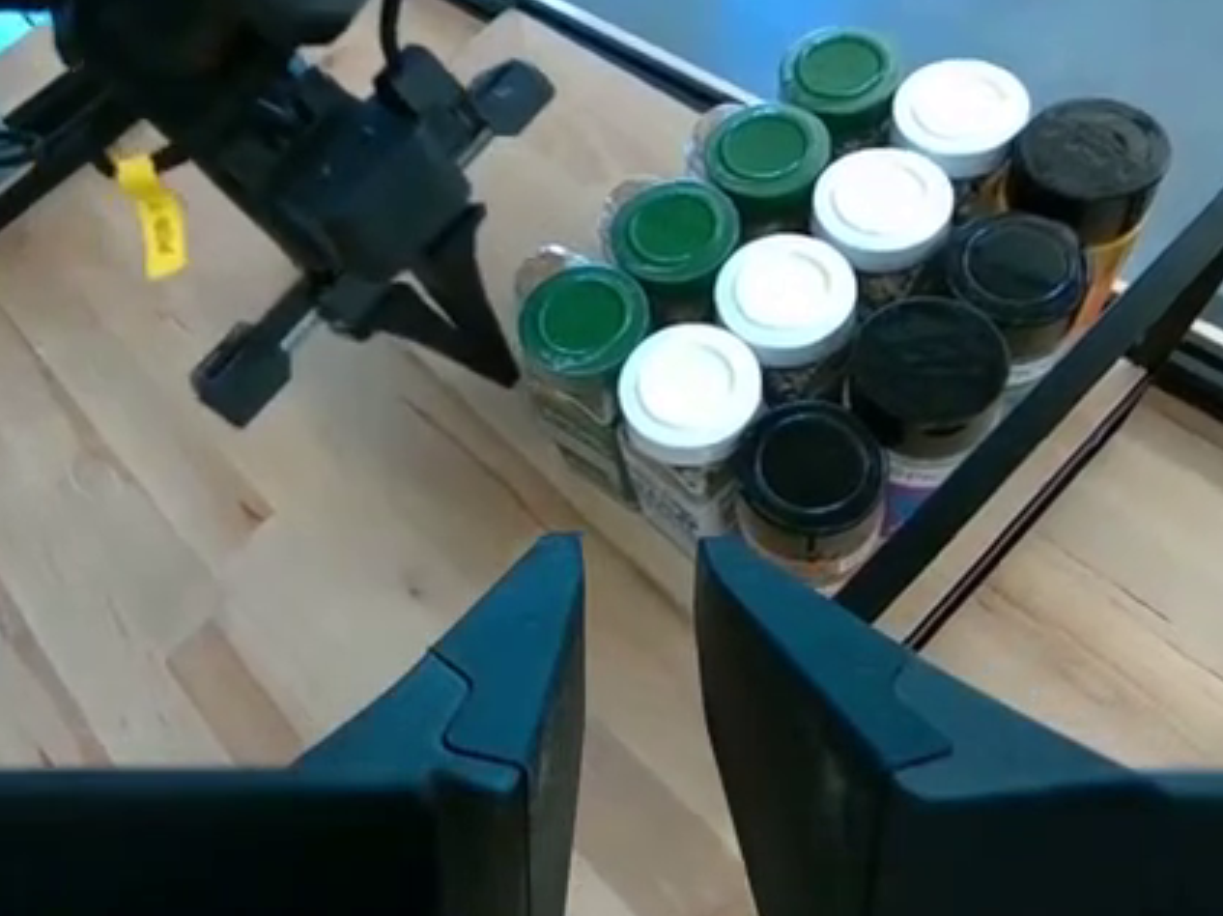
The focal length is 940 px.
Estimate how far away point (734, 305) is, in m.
0.30
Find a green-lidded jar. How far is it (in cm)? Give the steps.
Position in the image: (673, 233)
Opposite edges: (610, 229), (719, 268)
Apparent span = √((719 − 610)² + (268 − 229)²) = 116 px
Real span ≈ 4.2 cm
Distance from the camera = focal length × real span / apparent span = 940 × 4.2 / 116 = 34.0 cm
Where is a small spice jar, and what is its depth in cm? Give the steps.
Position in the image: (694, 375)
Opposite edges: (624, 439), (737, 439)
Apparent span = 737 − 624 = 113 px
Real span ≈ 3.5 cm
Distance from the camera = focal length × real span / apparent span = 940 × 3.5 / 113 = 29.1 cm
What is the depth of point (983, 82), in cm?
32.5
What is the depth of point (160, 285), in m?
0.59
